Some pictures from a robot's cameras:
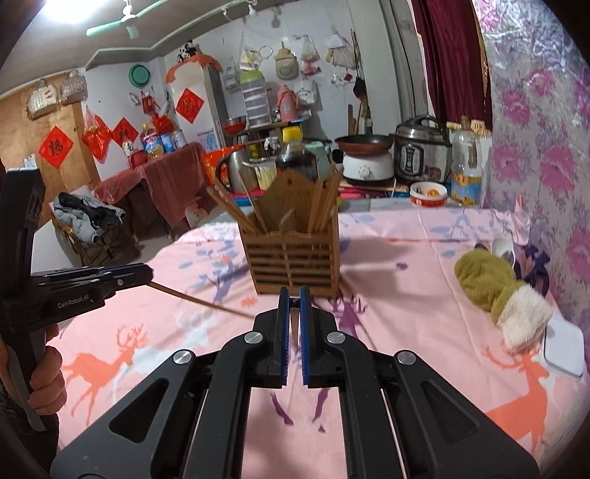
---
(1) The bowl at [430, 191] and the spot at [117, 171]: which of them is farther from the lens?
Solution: The spot at [117, 171]
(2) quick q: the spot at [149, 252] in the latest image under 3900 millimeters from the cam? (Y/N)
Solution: Y
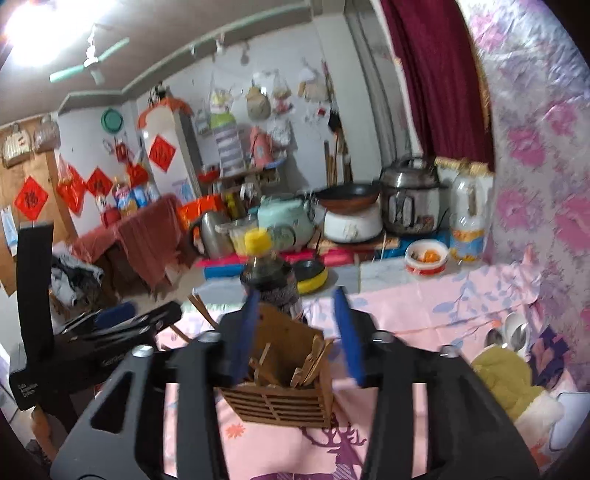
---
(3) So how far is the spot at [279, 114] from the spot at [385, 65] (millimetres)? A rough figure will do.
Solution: 1184 millimeters
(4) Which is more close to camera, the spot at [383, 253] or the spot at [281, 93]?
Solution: The spot at [383, 253]
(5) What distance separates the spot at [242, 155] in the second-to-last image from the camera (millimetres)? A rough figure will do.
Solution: 1056 millimeters
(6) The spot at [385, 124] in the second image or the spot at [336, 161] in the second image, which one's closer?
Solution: The spot at [385, 124] in the second image
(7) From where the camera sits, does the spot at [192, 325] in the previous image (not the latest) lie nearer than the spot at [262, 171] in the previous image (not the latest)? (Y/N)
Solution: Y
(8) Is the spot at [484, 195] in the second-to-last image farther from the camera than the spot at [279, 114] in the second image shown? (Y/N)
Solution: N
